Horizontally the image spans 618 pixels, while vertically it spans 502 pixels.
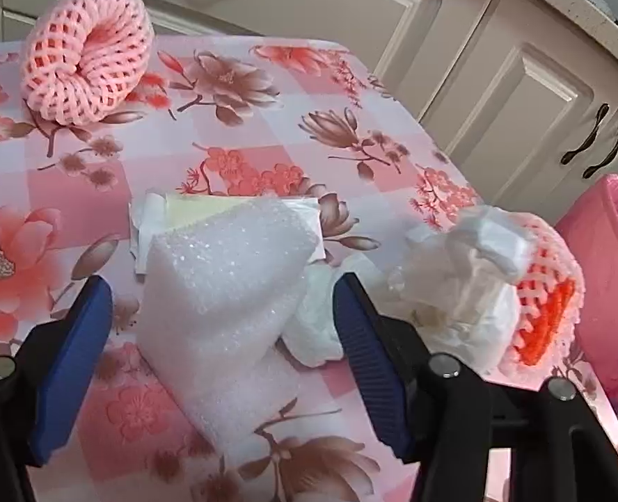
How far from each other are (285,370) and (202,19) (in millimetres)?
517

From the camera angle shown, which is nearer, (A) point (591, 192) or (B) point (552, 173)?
(A) point (591, 192)

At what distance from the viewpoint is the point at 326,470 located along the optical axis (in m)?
0.178

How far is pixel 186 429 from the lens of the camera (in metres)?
0.164

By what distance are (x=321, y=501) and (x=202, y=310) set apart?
11.6cm

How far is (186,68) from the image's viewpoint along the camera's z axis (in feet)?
0.995

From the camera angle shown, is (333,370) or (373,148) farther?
(373,148)

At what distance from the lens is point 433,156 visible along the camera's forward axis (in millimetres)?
367

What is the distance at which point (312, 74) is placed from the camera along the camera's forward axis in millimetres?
369

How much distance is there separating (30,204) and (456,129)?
58.8cm

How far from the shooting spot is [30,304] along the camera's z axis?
16.0 centimetres

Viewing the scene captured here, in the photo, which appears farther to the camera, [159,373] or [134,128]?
[134,128]

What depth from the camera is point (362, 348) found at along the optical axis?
0.105 meters

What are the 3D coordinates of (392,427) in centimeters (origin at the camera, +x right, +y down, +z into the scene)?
(1.8, 3.6, 8.2)

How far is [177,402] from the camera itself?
6.56 inches

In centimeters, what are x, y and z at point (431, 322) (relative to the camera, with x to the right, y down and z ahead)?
(4.8, 2.8, 15.9)

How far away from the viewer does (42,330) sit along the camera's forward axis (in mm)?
85

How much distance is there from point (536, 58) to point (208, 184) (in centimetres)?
52.0

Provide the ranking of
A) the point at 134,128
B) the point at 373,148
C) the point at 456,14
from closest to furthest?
the point at 134,128
the point at 373,148
the point at 456,14

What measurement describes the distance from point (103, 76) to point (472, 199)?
0.995ft

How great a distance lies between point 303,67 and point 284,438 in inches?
12.48

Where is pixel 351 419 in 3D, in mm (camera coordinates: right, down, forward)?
(23, 82, 198)

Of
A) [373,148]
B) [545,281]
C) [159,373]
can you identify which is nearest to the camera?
[159,373]
